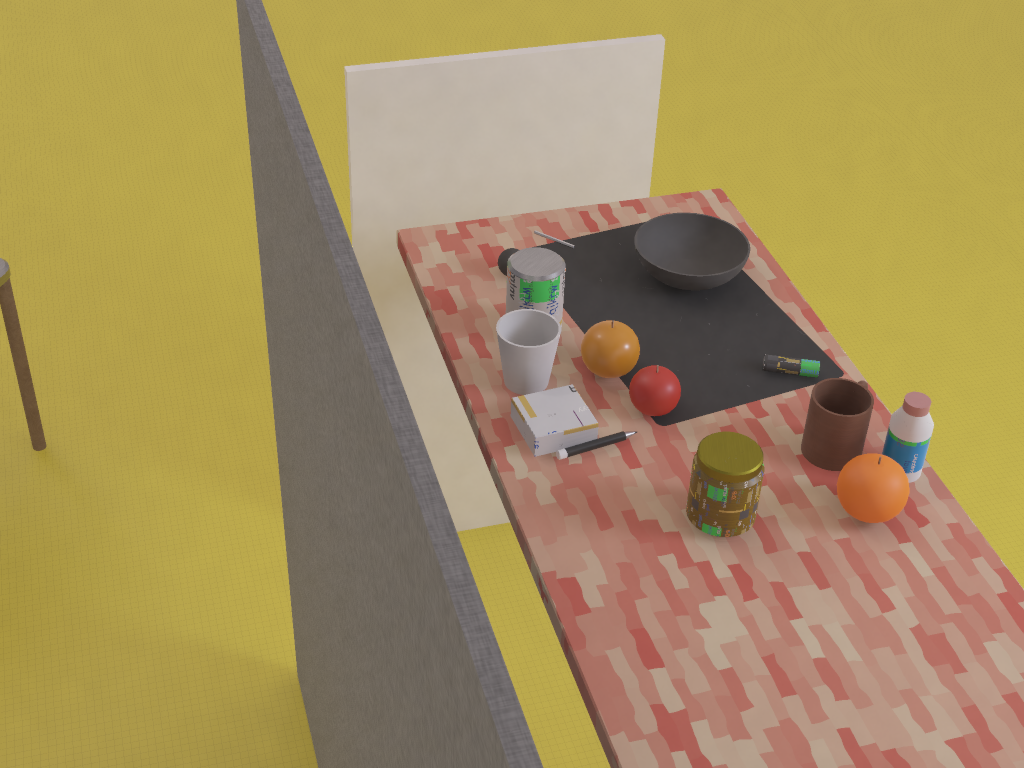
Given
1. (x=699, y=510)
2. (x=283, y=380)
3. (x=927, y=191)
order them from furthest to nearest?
1. (x=927, y=191)
2. (x=283, y=380)
3. (x=699, y=510)

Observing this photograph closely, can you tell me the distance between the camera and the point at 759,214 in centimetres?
394.2

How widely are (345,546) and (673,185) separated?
2.62 metres

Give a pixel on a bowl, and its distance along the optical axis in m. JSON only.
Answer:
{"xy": [691, 250], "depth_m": 2.096}

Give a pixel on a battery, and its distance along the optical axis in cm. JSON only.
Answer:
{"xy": [791, 365], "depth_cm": 187.9}

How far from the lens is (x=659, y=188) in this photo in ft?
13.22

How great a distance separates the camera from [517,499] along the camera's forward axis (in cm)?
169.6

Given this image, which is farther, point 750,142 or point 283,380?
point 750,142

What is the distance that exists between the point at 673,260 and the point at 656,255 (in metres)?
0.03

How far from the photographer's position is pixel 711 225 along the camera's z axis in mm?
2091

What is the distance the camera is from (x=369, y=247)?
249.4 centimetres

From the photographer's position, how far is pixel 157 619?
2.76 meters

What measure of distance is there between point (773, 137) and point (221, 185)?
1.57 metres

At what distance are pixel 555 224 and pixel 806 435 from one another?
0.57 meters

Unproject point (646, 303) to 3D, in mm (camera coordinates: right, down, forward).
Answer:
(182, -109, 2006)

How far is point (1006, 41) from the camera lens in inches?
189.67

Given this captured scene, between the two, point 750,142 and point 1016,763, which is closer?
point 1016,763

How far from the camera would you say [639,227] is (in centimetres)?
206.0

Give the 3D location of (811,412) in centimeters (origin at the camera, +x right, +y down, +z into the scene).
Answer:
(35.0, 3.3, 173.1)
